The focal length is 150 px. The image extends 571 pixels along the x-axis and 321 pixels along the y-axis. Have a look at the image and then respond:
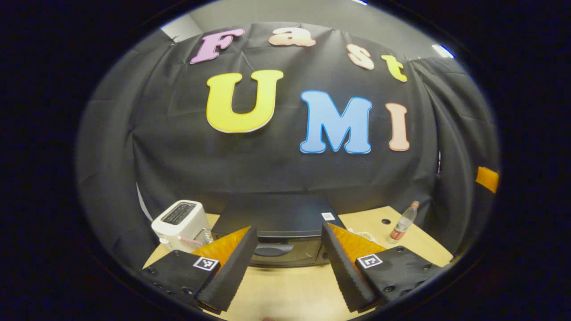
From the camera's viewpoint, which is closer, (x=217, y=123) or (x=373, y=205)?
(x=217, y=123)

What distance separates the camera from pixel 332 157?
622 millimetres

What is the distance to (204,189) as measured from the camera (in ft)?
2.033

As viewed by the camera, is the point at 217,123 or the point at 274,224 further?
the point at 217,123

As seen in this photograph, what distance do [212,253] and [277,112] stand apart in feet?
1.893

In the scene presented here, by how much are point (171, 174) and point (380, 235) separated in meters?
1.069

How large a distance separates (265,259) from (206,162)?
51.3cm

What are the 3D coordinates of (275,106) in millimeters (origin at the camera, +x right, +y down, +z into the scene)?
(-44, -269, 552)

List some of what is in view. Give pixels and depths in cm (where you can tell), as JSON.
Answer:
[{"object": "white toaster", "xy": [180, 225], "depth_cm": 31.6}, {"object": "plastic bottle", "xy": [403, 224]}, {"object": "wooden worktop", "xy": [290, 294]}, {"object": "electric oven", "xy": [279, 234], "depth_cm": 31.1}]

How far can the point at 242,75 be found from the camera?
1.669 feet

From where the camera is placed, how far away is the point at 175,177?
1.905 feet

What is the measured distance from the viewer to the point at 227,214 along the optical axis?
384 mm

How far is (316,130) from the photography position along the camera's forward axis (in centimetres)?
58.7

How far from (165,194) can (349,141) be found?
103.9cm

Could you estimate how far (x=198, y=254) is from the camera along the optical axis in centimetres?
7.5

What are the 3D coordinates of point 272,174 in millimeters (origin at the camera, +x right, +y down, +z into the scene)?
(-57, 56, 628)

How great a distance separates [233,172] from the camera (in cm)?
61.0

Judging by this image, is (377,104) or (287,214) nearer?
(287,214)
